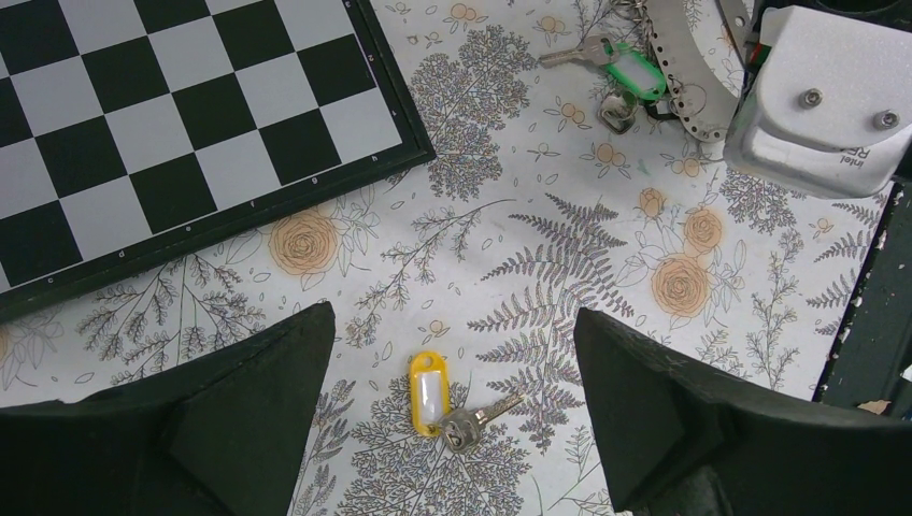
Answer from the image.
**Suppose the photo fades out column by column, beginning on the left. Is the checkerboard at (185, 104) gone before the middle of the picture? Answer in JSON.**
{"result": "yes"}

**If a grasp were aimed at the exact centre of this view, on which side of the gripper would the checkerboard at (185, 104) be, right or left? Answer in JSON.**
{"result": "left"}

